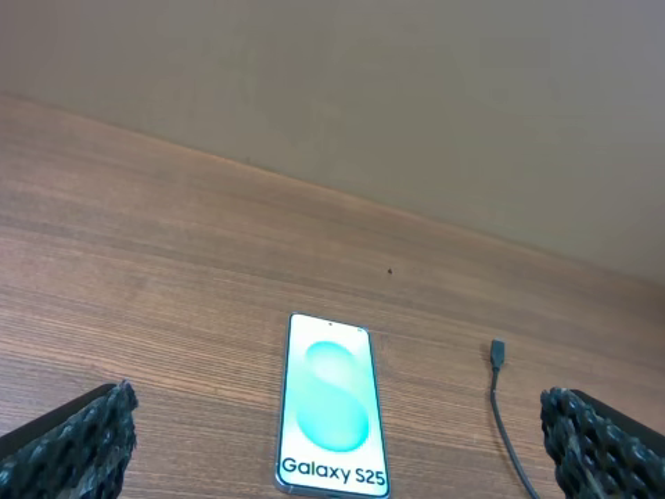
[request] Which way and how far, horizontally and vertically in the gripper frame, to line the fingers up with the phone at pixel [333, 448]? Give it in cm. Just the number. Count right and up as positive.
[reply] [-0.8, -15.8]
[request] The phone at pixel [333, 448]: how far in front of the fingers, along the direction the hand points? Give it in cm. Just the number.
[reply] 12.3
